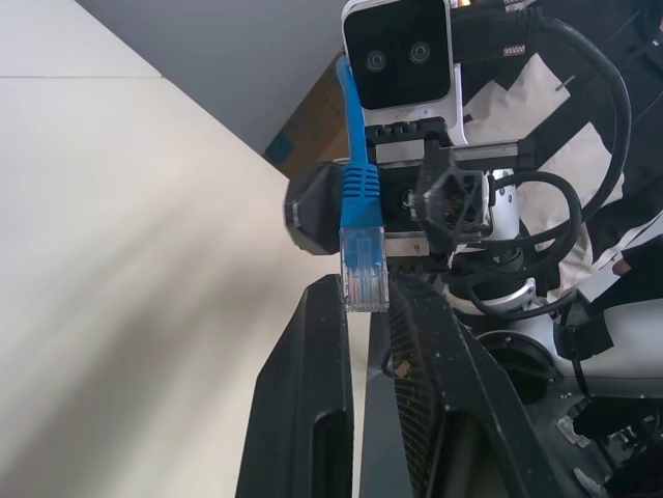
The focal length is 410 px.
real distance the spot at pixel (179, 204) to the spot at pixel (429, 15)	27.8 centimetres
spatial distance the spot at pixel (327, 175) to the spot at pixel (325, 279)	3.7 centimetres
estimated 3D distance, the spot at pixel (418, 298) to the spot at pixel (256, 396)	3.7 centimetres
